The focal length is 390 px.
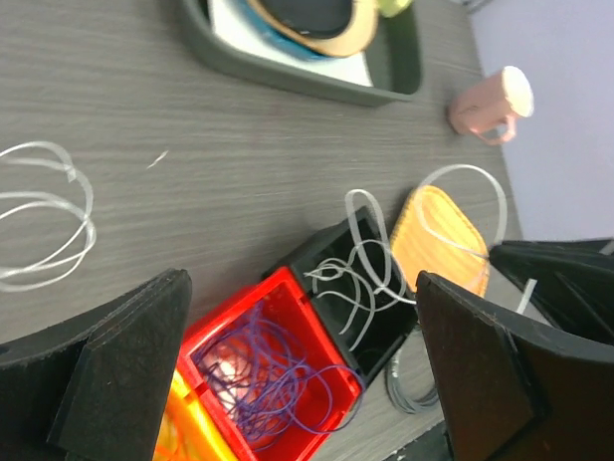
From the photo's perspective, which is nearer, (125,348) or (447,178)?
(125,348)

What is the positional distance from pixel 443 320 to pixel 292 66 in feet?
1.169

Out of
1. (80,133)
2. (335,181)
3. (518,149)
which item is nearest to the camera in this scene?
(80,133)

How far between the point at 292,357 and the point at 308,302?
72mm

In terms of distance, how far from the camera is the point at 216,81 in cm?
42.6

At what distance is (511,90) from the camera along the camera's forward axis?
59.0 centimetres

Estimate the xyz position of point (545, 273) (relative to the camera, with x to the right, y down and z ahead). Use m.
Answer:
(0.139, 0.025, 0.224)

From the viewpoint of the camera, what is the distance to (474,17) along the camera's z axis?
83.5 centimetres

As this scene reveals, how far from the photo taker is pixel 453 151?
2.194 feet

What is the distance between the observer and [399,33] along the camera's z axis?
58.1 centimetres

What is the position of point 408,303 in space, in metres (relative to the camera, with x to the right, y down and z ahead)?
(0.115, 0.082, 0.439)

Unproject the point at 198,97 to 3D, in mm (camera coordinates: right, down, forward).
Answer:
(-114, -140, 410)

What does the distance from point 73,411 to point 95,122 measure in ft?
1.094

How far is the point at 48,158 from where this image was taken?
321 mm

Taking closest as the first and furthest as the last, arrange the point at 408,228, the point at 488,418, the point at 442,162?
the point at 488,418 < the point at 408,228 < the point at 442,162

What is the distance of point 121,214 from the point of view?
0.346 m

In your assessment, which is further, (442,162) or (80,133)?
(442,162)

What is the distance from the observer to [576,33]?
69.1 cm

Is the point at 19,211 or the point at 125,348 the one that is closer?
the point at 125,348

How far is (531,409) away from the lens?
73mm

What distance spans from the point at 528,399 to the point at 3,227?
35.3cm

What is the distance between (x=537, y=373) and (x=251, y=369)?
343mm

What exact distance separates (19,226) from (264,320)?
8.50 inches
